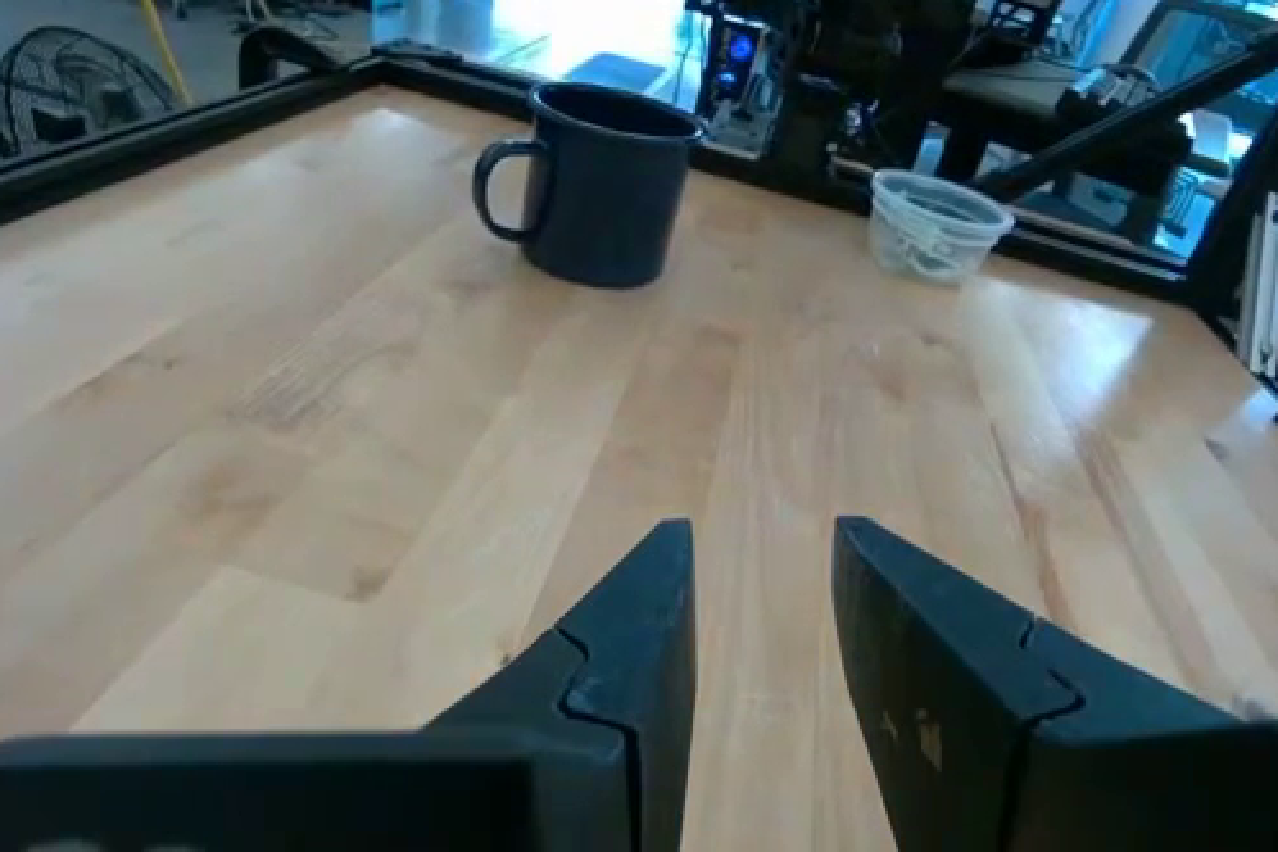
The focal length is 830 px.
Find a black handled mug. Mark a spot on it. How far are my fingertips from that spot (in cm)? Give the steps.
Where the fingertips would meet: pixel (759, 545), depth: about 11.0 cm
Black handled mug: pixel (609, 147), depth: about 43.2 cm
Ahead = object depth - fingertip depth = 43.2 - 11.0 = 32.2 cm
Right of the fingertips: about -4.8 cm
Down from the fingertips: about -15.0 cm
Distance = sqrt(ahead^2 + right^2 + down^2) = sqrt(32.2^2 + (-4.8)^2 + (-15.0)^2) = 35.8 cm
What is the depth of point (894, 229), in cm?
60.1
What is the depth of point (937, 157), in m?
1.19
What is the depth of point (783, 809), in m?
0.23
